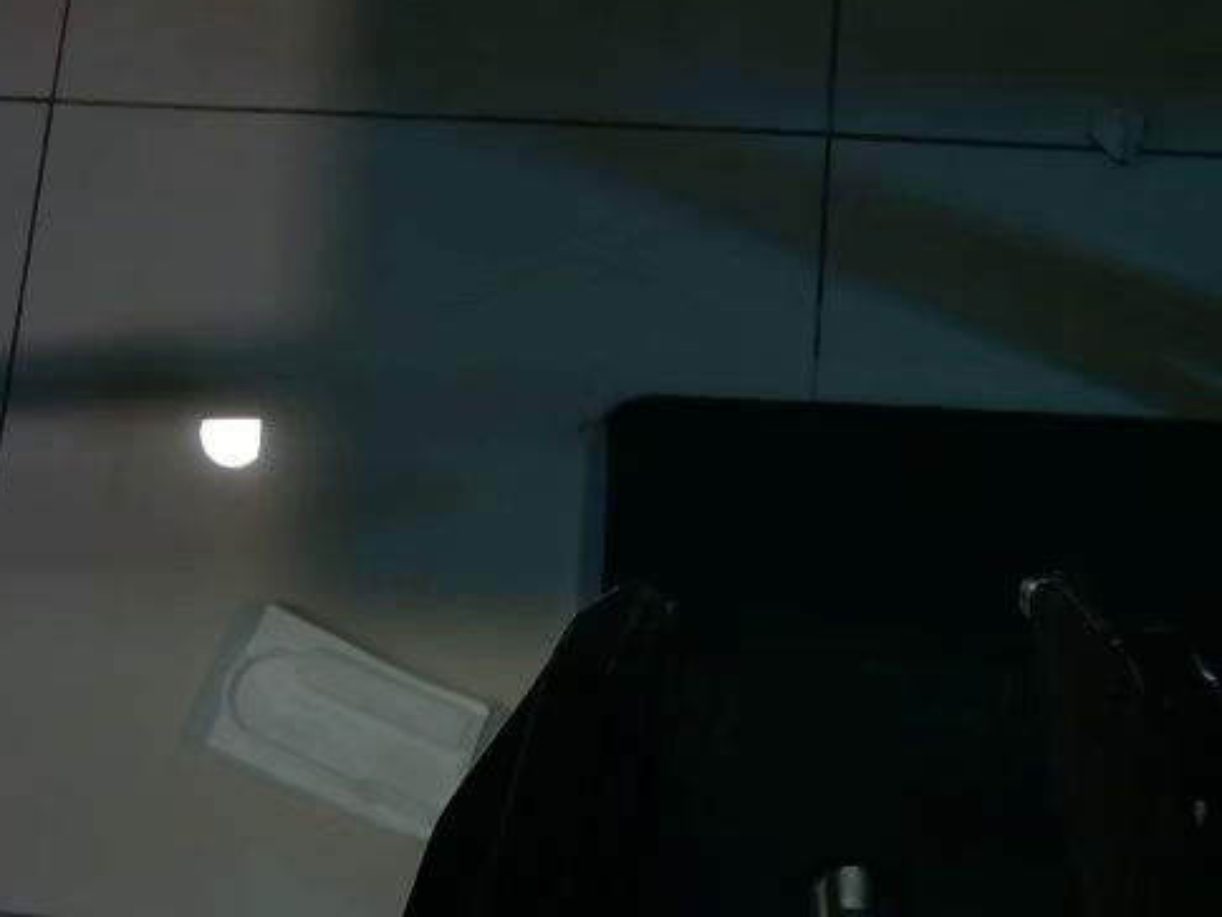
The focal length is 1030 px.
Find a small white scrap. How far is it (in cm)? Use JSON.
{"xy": [311, 711], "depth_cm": 69.9}
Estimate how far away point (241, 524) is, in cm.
71.7
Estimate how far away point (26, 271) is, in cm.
75.4
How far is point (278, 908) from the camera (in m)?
0.684
